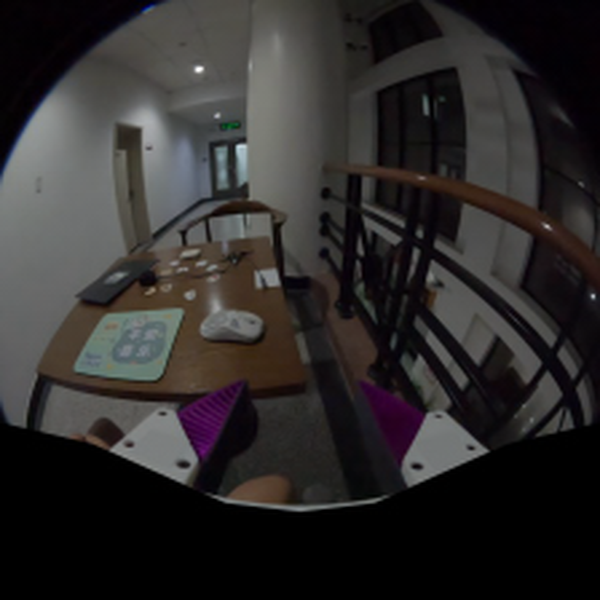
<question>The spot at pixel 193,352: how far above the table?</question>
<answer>Its height is 0.0 cm.</answer>
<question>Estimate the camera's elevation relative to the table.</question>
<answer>It's 29.2 cm up.</answer>
